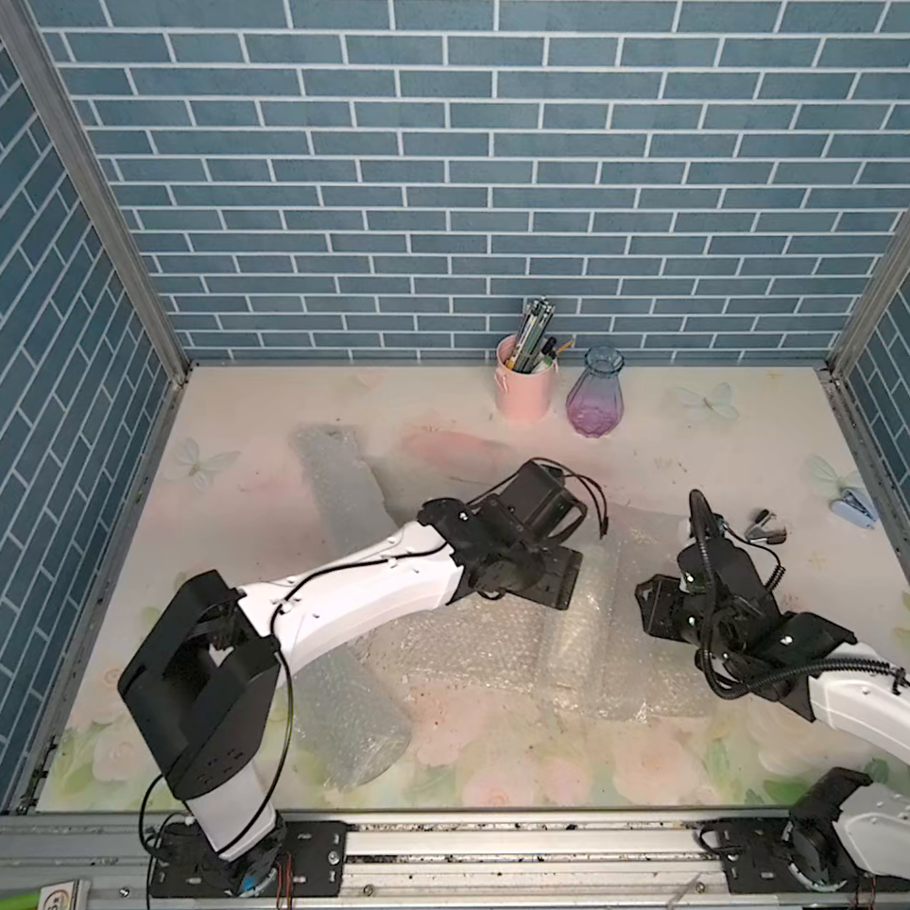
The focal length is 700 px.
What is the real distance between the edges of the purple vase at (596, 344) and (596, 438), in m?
0.15
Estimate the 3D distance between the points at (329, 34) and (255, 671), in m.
0.76
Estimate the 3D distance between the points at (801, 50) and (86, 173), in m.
0.96
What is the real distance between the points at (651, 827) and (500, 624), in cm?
29.1
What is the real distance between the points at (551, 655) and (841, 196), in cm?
78.0
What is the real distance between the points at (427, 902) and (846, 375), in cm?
107.8
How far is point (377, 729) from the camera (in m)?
0.76
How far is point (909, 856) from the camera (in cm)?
57.7
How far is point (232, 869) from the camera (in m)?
0.63
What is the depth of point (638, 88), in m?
0.90
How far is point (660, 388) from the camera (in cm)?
120.7
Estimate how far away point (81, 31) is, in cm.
84.7
